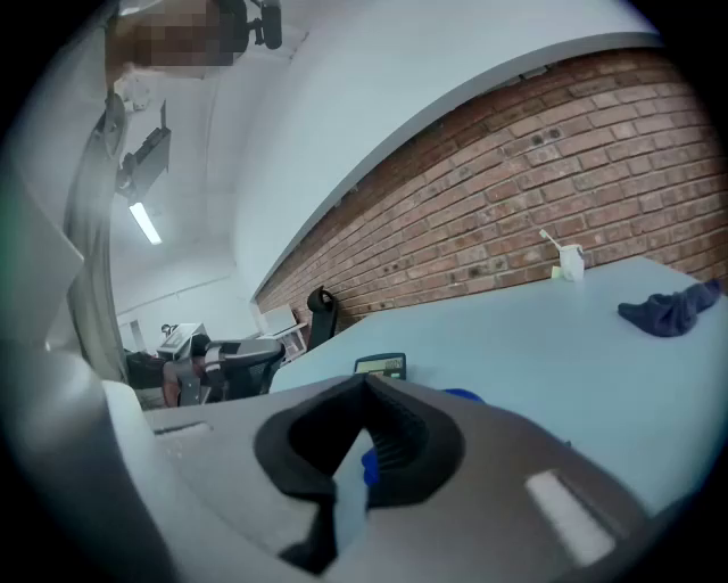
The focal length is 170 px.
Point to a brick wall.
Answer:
[546, 206]

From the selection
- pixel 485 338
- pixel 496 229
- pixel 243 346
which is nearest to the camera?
pixel 243 346

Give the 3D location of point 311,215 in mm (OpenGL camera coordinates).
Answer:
(-323, 449, -961)

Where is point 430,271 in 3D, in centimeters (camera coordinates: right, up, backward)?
(28.3, 8.4, -71.8)

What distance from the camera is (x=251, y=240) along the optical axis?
1870mm

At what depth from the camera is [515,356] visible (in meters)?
0.235

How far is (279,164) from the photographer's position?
1.035 m

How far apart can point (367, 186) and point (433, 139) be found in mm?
376

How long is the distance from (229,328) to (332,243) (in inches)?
123.74

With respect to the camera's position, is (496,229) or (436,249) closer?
(496,229)

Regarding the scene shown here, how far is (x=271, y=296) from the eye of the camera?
240.4cm

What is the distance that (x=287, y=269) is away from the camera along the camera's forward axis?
169.9 centimetres

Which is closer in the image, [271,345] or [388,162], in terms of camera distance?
[271,345]

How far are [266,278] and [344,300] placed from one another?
1356mm

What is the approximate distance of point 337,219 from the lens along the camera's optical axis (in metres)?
1.004

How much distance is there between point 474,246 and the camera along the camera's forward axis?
22.29 inches

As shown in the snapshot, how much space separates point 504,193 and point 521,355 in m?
0.528

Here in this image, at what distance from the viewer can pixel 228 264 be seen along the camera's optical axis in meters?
2.903

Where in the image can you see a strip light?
[143,222]
